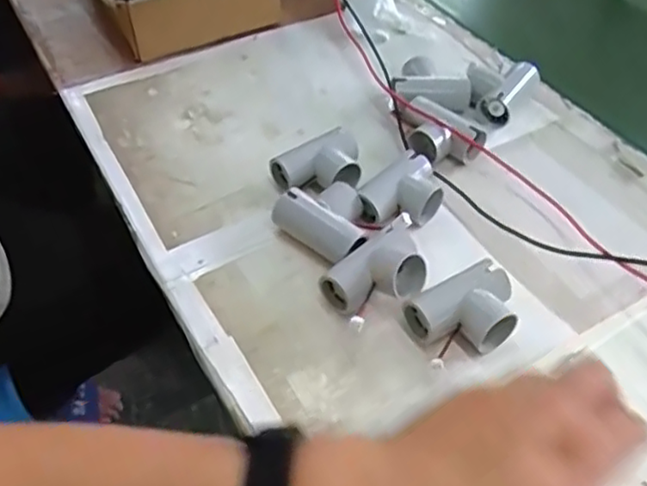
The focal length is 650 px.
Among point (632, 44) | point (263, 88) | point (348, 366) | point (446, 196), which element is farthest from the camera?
point (632, 44)

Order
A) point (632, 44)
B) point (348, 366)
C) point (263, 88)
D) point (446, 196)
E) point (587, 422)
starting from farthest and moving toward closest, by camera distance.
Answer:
point (632, 44), point (263, 88), point (446, 196), point (348, 366), point (587, 422)

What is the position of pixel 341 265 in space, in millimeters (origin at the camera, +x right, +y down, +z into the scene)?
(14, 17, 473)

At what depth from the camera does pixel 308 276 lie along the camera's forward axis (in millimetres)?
497

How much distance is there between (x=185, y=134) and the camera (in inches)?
24.12

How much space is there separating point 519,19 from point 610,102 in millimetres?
277

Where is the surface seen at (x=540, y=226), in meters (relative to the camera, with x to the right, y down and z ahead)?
(0.193, -0.015, 0.575)

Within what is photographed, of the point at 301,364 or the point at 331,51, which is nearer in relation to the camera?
the point at 301,364

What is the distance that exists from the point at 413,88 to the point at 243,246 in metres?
0.241

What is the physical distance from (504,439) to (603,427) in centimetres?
5.6

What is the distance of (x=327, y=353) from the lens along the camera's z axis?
451 millimetres

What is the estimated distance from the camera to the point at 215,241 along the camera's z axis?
0.524m

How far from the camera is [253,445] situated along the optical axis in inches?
11.05

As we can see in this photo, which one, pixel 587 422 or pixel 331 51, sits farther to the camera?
pixel 331 51

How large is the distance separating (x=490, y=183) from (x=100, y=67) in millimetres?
426

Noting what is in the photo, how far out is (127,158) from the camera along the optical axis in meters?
0.593

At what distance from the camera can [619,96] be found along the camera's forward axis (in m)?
1.439

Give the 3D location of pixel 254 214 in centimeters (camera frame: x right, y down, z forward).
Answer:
(-5.8, -2.4, 54.5)

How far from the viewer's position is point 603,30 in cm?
137.0

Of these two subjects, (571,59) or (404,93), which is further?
(571,59)

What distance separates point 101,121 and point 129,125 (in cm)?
3.2

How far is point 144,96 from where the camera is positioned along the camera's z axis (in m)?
0.655

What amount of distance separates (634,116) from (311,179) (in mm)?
1169
